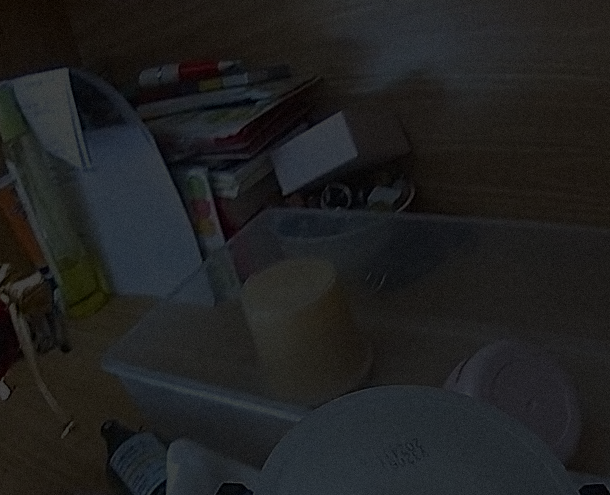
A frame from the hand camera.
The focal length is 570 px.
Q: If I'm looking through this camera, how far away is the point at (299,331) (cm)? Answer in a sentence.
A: Along the camera's viewing axis, the point at (299,331) is 28.3 cm out.
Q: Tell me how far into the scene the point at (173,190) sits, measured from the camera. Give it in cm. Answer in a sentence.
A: The point at (173,190) sits 39.7 cm from the camera.
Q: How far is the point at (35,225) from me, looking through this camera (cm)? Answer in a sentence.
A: In this image, the depth of the point at (35,225) is roughly 44.9 cm.
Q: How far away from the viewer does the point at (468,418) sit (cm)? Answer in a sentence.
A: The image puts the point at (468,418) at a depth of 10.5 cm.
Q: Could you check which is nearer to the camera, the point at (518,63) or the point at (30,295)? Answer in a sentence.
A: Comparing the point at (518,63) with the point at (30,295), the nearer to the camera is the point at (30,295).
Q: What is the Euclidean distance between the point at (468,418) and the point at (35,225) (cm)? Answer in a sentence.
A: The real-world distance between the point at (468,418) and the point at (35,225) is approximately 43.8 cm.
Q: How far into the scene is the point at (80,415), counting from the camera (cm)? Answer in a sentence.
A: The camera's distance to the point at (80,415) comes out to 36.4 cm.
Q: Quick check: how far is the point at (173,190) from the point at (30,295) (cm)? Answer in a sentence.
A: Between the point at (173,190) and the point at (30,295), the distance is 18.6 cm.
